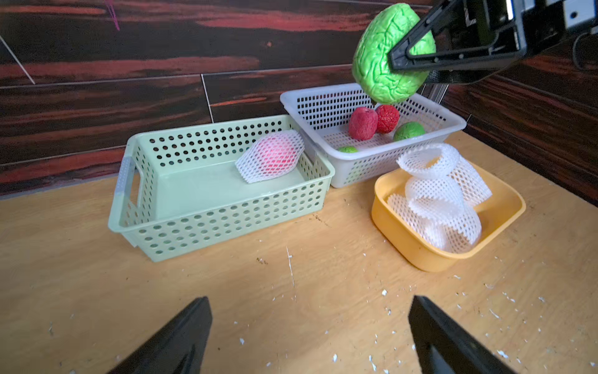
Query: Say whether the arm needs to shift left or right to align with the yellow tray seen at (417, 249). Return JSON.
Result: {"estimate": "right"}
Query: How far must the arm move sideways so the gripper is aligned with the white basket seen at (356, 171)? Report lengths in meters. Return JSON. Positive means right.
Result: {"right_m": 0.093}
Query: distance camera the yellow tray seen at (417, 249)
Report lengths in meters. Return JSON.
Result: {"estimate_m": 0.294}
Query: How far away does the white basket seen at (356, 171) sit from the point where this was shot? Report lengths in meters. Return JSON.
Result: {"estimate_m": 0.391}
